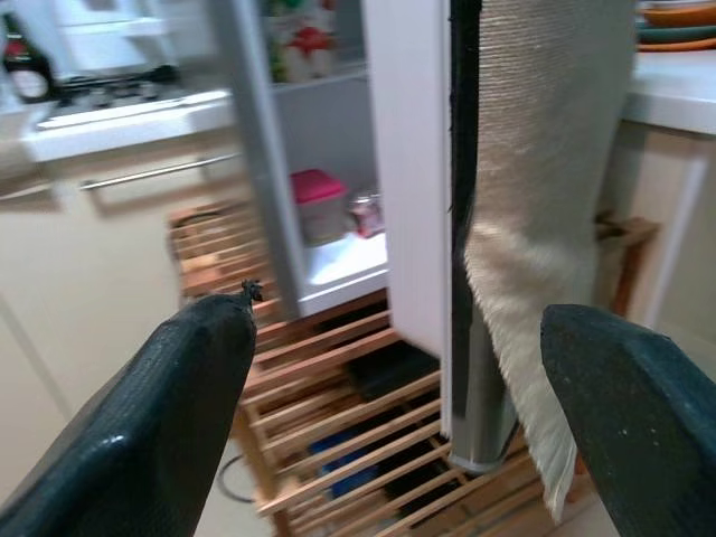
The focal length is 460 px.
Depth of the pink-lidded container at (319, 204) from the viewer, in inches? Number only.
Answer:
20.7
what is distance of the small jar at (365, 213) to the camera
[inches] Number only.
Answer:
21.6
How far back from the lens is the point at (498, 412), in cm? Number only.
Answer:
28.1
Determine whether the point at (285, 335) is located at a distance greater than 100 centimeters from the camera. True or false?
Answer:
False.
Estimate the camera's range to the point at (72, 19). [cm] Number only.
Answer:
87.4
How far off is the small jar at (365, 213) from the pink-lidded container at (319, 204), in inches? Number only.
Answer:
2.3
